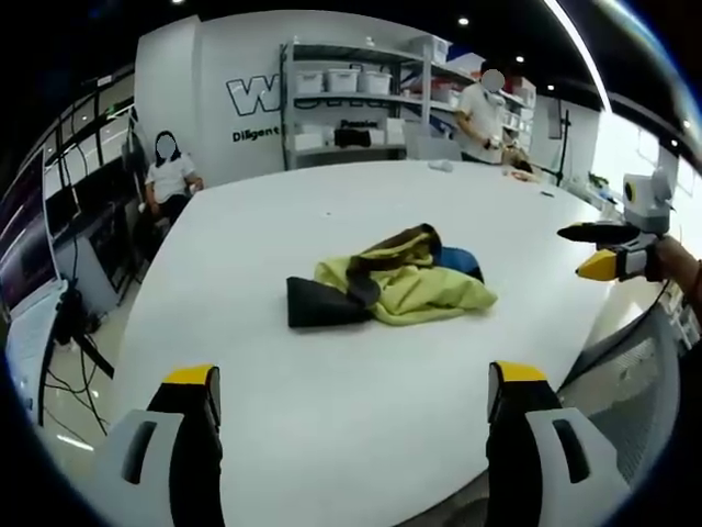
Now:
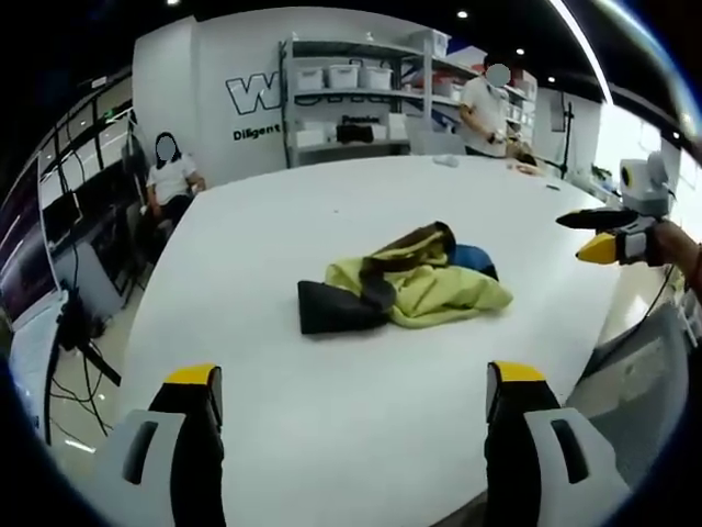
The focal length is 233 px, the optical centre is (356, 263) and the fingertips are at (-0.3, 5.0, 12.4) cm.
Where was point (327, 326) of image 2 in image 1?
[313, 321]
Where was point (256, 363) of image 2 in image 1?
[247, 357]
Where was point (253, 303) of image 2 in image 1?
[246, 299]
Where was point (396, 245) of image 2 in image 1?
[383, 245]
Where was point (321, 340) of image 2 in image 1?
[308, 335]
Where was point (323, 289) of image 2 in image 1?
[311, 286]
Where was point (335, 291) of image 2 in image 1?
[322, 288]
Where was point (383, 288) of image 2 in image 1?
[368, 285]
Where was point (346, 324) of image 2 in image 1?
[331, 320]
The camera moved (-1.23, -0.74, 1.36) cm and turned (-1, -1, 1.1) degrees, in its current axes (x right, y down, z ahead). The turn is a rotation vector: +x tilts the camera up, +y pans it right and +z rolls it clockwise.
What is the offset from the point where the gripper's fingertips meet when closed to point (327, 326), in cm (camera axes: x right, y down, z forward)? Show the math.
Match in image 1: (313, 321)
Lens distortion: small
Corrected for the turn = (313, 321) rotated by (1, 1, -1.1) degrees = (318, 317)
Shift in x = 318 − 327 = -9 px, too small to triangulate
Depth ≈ 27.4 cm
Right of the camera ≈ -3.5 cm
Down from the camera ≈ 7.6 cm
From the fingertips = (right, down, depth) − fingertips = (-3.5, 7.6, 27.4) − (-0.3, 5.0, 12.4) = (-3.2, 2.6, 15.0) cm
Is that point where the fingertips would close? no
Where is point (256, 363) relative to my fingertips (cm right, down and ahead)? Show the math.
Match in image 1: (247, 357)
Lens distortion: too large to triangulate
Depth ≈ 24.2 cm
Right of the camera ≈ -12.0 cm
Down from the camera ≈ 11.9 cm
From the fingertips = (right, down, depth) − fingertips = (-12.0, 11.9, 24.2) − (-0.3, 5.0, 12.4) = (-11.7, 6.9, 11.8) cm
Is that point where the fingertips would close? no
